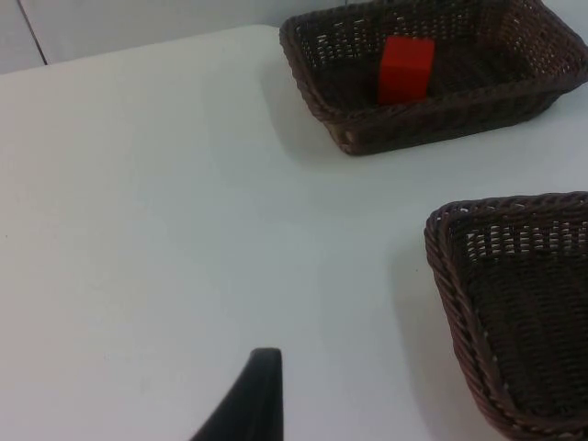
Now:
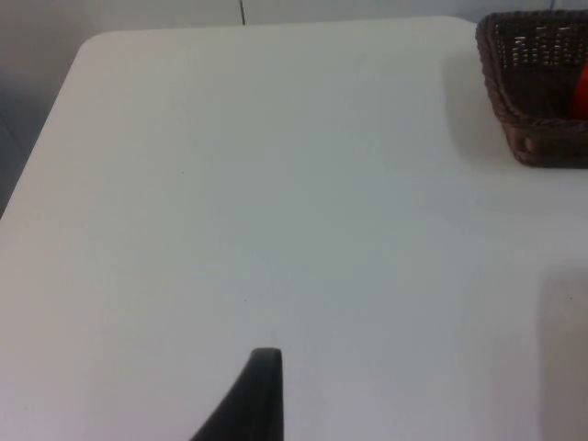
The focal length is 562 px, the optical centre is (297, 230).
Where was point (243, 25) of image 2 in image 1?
[45, 65]
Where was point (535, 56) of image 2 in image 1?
[339, 51]
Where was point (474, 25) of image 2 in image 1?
[277, 31]
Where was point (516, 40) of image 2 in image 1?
[319, 39]
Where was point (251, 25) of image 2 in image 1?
[54, 64]
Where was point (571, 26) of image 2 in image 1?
[364, 18]
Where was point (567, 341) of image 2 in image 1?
[421, 312]
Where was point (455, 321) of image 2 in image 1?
[319, 320]
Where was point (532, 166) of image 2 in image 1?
[358, 156]
